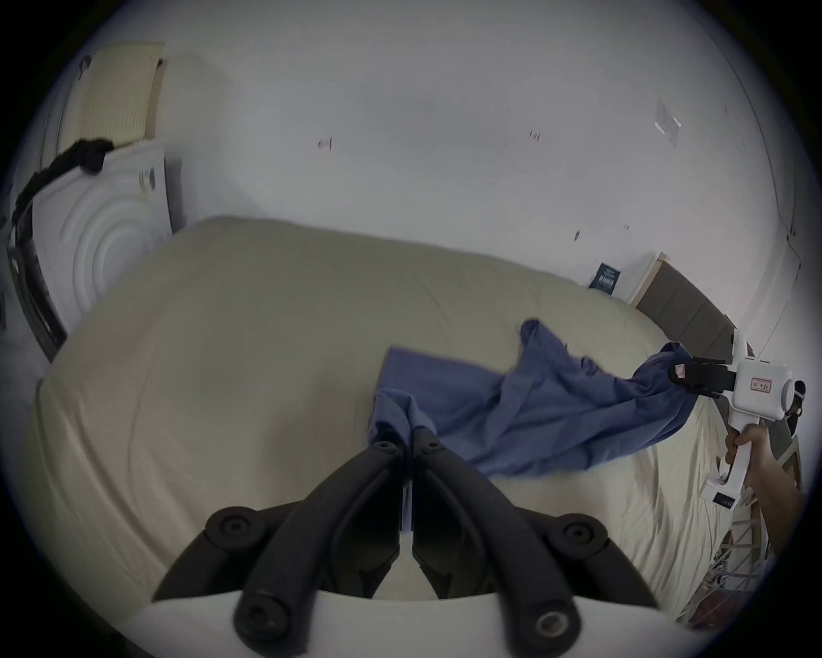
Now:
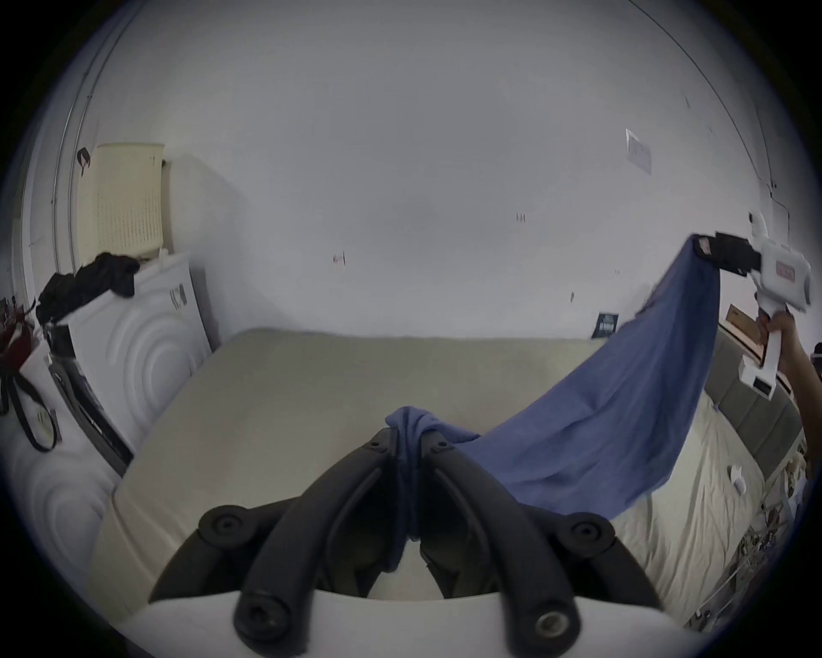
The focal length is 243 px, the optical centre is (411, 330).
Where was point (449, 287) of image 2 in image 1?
[443, 189]
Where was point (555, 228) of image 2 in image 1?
[568, 156]
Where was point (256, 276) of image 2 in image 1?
[233, 163]
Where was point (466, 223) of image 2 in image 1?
[472, 125]
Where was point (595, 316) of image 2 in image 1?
[597, 265]
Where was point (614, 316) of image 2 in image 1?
[615, 273]
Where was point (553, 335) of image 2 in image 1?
[549, 273]
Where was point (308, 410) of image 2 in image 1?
[251, 283]
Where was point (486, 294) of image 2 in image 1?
[483, 205]
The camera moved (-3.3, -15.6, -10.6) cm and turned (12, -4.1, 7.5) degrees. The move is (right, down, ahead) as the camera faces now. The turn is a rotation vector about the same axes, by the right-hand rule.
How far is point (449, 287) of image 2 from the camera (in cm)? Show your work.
In image 1: (443, 189)
Lens distortion: too large to triangulate
Depth ≈ 87.3 cm
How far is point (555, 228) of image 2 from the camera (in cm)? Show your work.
In image 1: (568, 156)
Lens distortion: too large to triangulate
Depth ≈ 78.5 cm
